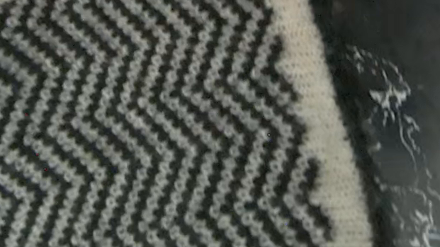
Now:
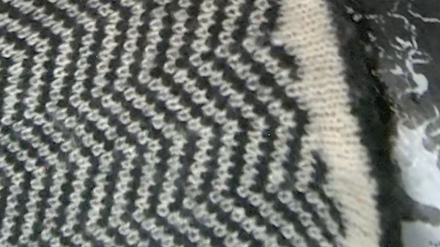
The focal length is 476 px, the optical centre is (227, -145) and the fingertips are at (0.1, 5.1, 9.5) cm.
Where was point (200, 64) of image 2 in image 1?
[243, 212]
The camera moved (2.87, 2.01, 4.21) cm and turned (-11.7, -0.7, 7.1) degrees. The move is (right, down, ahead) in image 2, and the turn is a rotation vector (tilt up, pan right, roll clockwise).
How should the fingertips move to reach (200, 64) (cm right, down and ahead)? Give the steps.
Match in image 1: (243, 212)
Lens distortion: small
Corrected for the turn = (243, 212) rotated by (11.7, 0.7, -7.1) degrees = (280, 75)
Disparity in x = 280 - 200 = 80 px
Pixels from centre = 280 - 227 = 53 px
Depth = (focal length * move right - pixels from centre * move ahead) / disparity = (476 * 2.87 - 53 * 4.21) / 80 = (1366.12 - 223.13) / 80 = 1142.99 / 80 = 14.3 cm
Right of the camera ≈ -0.8 cm
Down from the camera ≈ 5.9 cm
Offset = (right, down, depth) - fingertips = (-0.8, 5.9, 14.3) - (0.1, 5.1, 9.5) = (-0.9, 0.8, 4.8) cm
Is that point where the fingertips would close? no
